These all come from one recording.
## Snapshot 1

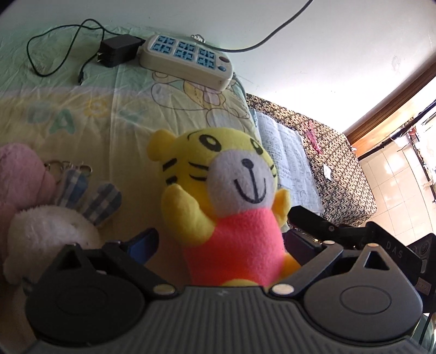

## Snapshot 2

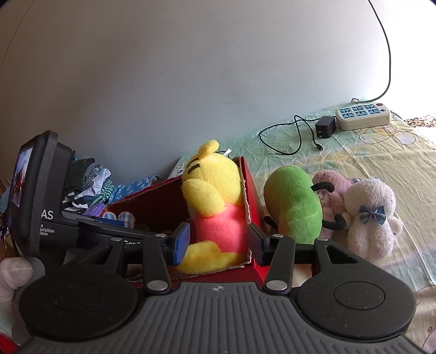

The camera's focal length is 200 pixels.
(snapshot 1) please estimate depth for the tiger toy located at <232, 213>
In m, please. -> 0.144 meters
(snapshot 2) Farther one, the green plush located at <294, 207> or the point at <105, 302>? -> the green plush located at <294, 207>
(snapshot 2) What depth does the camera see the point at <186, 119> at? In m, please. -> 0.715 meters
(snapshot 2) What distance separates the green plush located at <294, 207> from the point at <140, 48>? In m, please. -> 0.700 meters
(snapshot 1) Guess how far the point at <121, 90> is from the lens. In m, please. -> 0.239 meters
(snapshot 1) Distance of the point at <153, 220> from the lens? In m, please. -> 0.187 meters
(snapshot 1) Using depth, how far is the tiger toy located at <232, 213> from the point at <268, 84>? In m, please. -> 0.600 meters
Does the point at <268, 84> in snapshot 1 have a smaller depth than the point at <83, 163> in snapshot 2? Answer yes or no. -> yes
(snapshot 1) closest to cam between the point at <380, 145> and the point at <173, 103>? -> the point at <173, 103>
